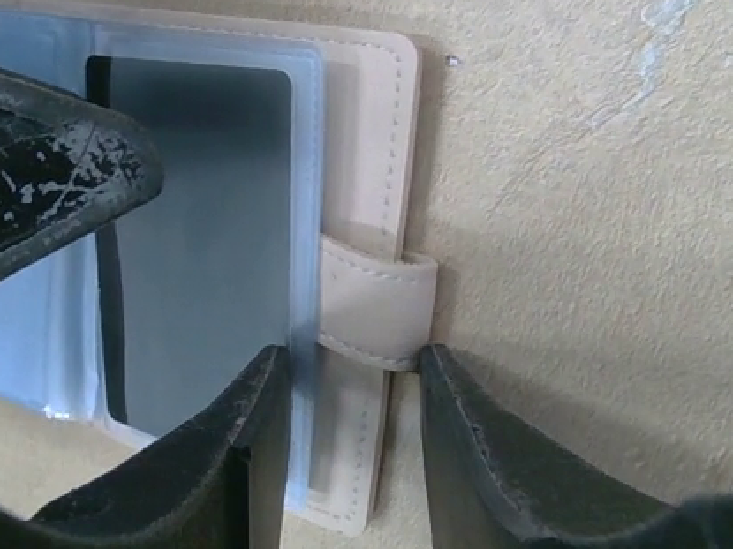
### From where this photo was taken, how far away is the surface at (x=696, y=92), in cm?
12.2 cm

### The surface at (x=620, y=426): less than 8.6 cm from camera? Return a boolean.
false

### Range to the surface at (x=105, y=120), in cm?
11.6 cm

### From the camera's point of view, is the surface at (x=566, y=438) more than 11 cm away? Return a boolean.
true

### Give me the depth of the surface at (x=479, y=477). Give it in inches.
3.3 in

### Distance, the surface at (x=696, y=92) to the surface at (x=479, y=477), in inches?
3.0 in

